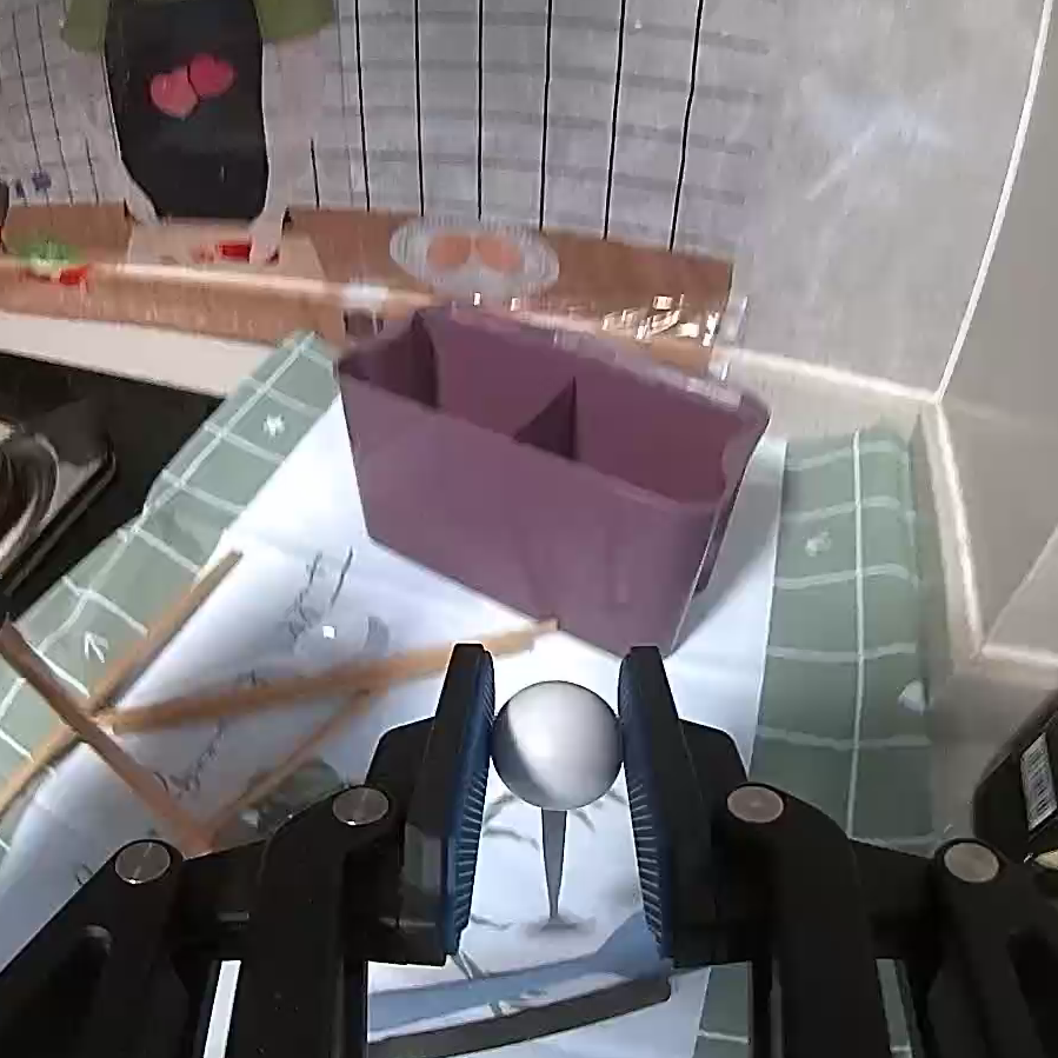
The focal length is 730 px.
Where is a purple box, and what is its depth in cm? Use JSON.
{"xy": [560, 473], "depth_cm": 28.5}
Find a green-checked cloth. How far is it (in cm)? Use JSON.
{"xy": [842, 697], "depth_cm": 31.5}
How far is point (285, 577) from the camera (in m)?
0.37
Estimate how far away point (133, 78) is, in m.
0.42
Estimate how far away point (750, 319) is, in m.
0.43
